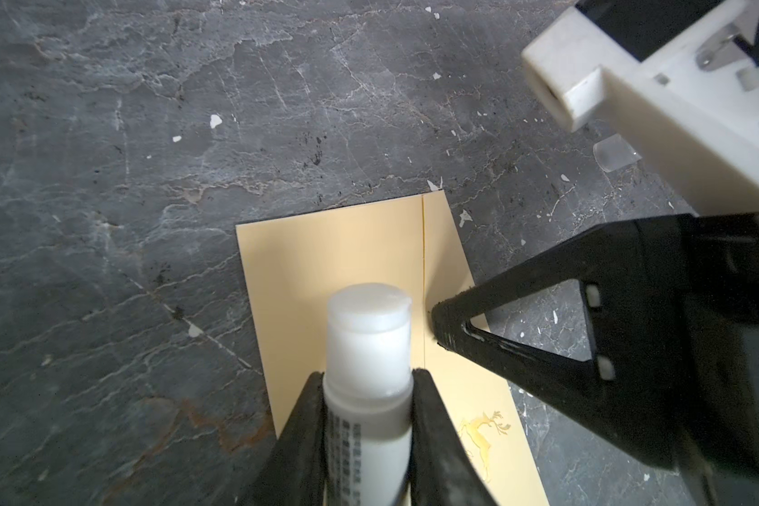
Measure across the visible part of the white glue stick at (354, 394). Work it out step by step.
Real span ≈ 2.2 cm
Edge pixels: (324, 394), (411, 394)
Apparent span = 411 − 324 = 87 px
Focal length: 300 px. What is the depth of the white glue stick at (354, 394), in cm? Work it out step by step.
Distance = focal length × real span ÷ apparent span = 300 × 2.2 ÷ 87 = 7.6 cm
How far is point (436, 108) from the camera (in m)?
0.189
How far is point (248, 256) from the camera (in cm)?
11.9
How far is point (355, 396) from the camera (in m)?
0.072
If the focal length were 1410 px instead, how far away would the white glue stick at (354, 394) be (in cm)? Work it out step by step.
Distance = focal length × real span ÷ apparent span = 1410 × 2.2 ÷ 87 = 35.7 cm
